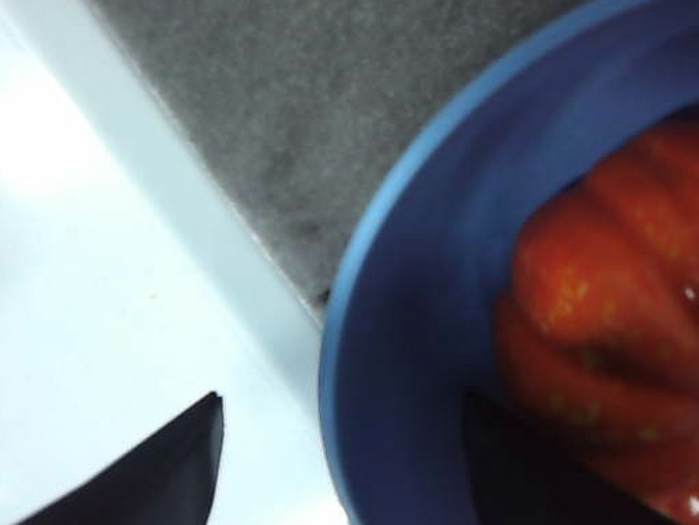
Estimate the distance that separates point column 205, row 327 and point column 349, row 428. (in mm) 69 millimeters
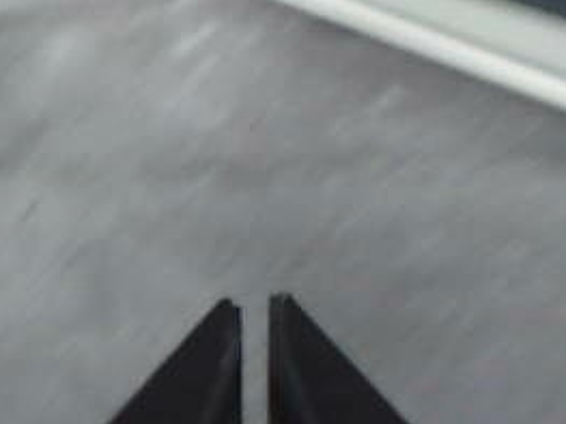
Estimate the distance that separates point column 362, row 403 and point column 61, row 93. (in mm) 463 millimeters
